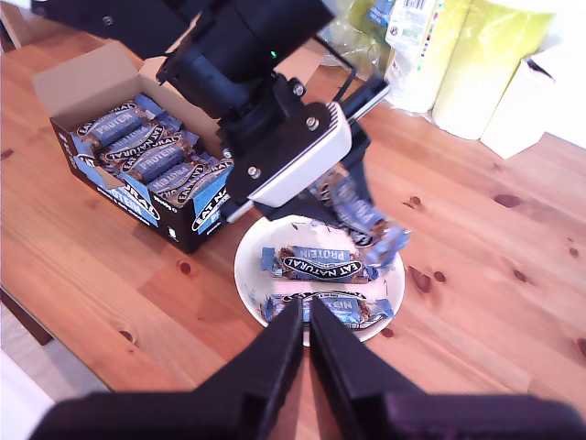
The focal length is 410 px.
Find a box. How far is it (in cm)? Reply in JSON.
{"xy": [517, 126], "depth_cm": 65.1}
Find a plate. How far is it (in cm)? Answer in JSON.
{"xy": [257, 284], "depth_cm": 47.6}
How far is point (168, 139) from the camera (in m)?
0.58
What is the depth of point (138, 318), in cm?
45.1
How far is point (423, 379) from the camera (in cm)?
43.6
